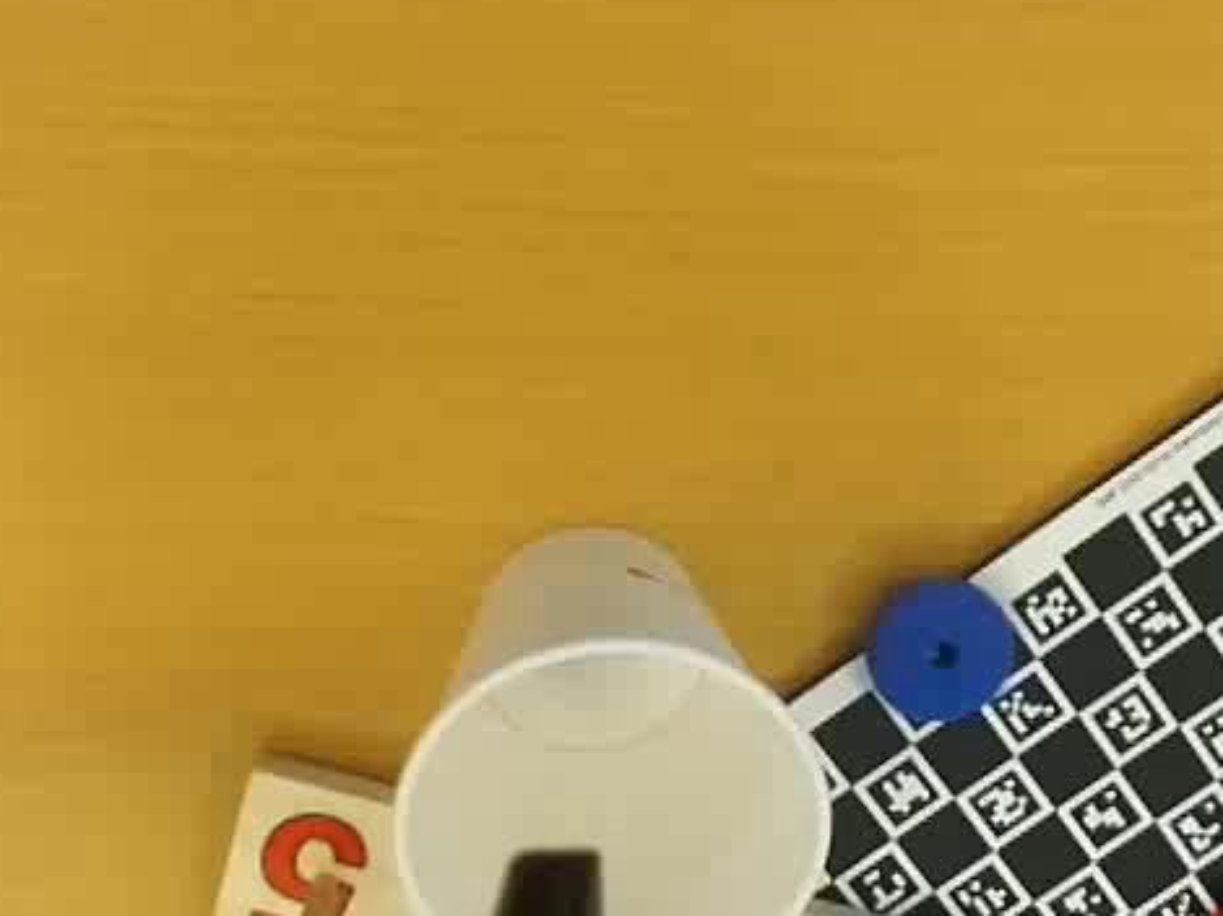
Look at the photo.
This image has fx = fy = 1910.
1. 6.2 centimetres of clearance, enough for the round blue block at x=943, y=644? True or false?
true
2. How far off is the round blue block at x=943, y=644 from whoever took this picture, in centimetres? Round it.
49 centimetres
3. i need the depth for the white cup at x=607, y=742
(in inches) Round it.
18 inches
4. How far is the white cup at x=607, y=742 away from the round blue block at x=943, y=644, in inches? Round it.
4 inches
